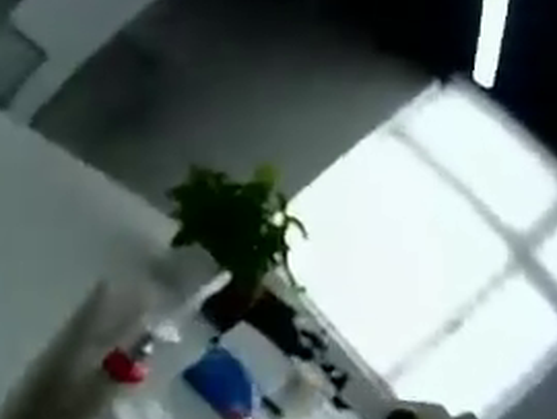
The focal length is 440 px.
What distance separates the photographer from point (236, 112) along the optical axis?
2.839m

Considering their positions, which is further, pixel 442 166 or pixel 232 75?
pixel 232 75

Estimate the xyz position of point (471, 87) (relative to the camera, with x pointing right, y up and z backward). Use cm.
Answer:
(123.0, 85.8, -259.5)

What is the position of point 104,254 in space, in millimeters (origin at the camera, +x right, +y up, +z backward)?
(-337, -77, -802)

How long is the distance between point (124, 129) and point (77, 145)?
406mm

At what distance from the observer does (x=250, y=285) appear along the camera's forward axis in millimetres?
1068

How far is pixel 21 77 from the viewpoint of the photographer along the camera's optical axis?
166.1 cm

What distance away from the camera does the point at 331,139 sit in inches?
104.33

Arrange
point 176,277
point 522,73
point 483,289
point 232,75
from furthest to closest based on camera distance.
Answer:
point 232,75 → point 522,73 → point 483,289 → point 176,277

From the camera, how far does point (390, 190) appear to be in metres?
2.471

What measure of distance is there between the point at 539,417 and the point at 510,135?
5.385 ft

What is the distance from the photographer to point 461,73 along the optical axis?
8.676 feet

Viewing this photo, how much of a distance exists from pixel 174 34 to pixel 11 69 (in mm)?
1755

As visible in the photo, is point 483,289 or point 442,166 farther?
point 442,166

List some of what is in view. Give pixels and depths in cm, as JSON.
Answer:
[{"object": "potted plant", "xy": [232, 226], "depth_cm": 101.3}]

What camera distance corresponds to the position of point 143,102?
300.1 centimetres

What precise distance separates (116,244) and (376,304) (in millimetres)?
1653

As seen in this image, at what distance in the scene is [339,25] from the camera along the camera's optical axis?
2962mm
